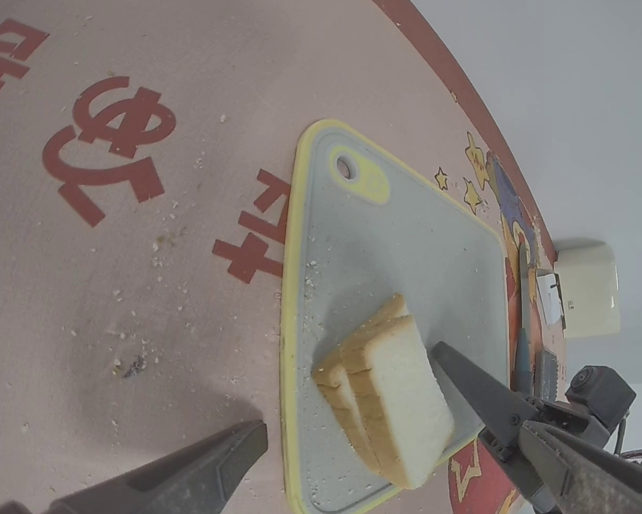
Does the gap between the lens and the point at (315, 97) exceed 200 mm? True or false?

false

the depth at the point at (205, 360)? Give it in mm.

86 mm

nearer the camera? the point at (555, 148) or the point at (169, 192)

the point at (169, 192)

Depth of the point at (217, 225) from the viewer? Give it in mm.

99 mm

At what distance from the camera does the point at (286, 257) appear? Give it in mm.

111 mm

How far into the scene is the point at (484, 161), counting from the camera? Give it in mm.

289 mm

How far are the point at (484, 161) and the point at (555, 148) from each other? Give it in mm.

213 mm

